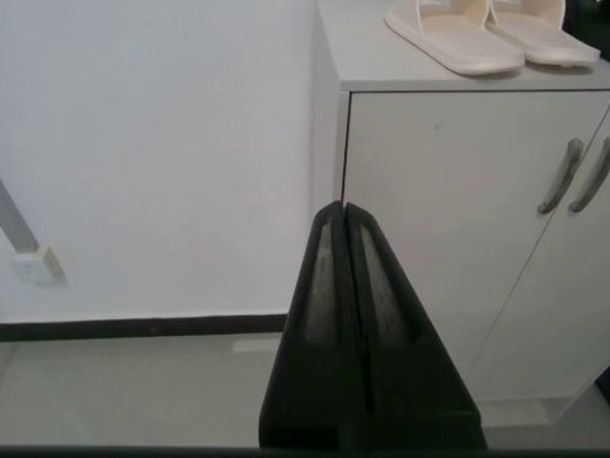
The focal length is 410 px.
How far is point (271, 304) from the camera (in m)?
1.04
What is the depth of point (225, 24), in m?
0.61
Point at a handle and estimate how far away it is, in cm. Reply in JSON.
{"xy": [569, 166], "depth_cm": 44.4}
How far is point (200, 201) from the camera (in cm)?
81.3
